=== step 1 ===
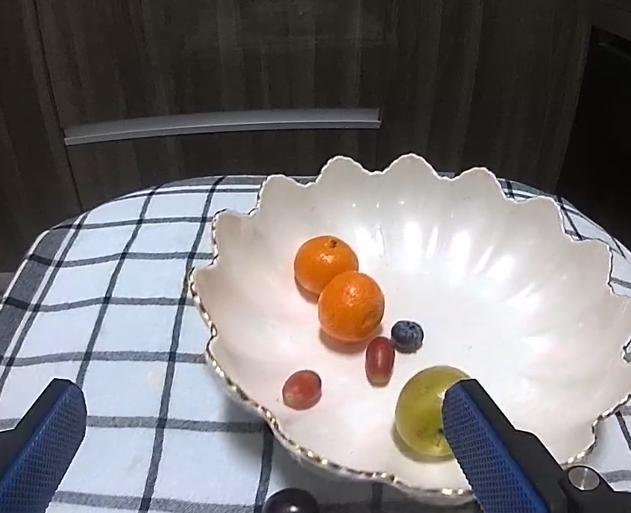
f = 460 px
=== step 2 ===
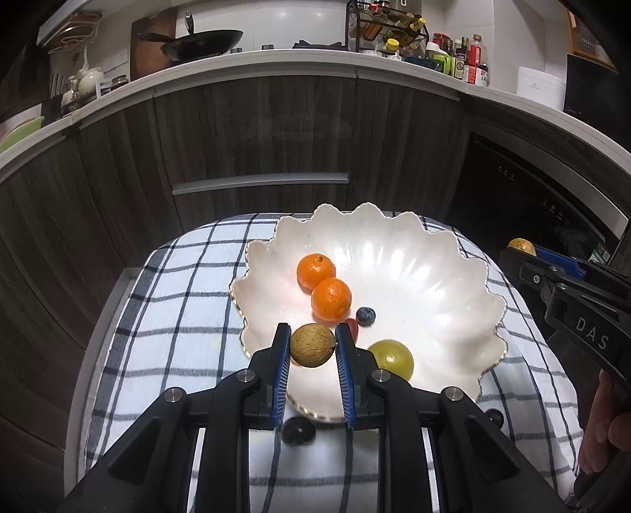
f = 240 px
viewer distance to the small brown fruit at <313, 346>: 4.1 in.
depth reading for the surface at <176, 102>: 19.2 in.
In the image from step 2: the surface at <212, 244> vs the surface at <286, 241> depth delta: 2.4 in.
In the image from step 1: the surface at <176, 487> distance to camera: 8.5 in.
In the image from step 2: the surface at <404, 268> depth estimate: 12.3 in.
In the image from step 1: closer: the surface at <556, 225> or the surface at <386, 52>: The surface at <556, 225>.
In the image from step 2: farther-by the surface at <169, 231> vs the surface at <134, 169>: 7.5 in.
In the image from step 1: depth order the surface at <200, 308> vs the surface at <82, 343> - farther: The surface at <82, 343>.
